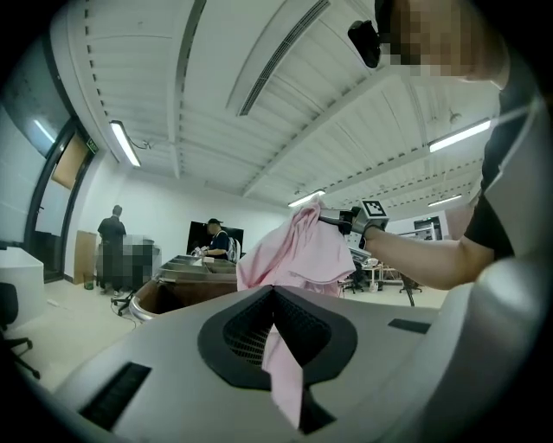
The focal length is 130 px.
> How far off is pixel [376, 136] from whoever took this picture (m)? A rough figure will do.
1.57 m
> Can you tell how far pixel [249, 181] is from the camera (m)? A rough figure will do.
3.30 m
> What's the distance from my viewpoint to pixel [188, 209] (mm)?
2842 mm
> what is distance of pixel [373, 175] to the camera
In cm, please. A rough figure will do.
238 cm
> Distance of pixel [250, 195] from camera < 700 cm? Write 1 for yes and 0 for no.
1
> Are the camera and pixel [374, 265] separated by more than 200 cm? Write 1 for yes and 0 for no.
1
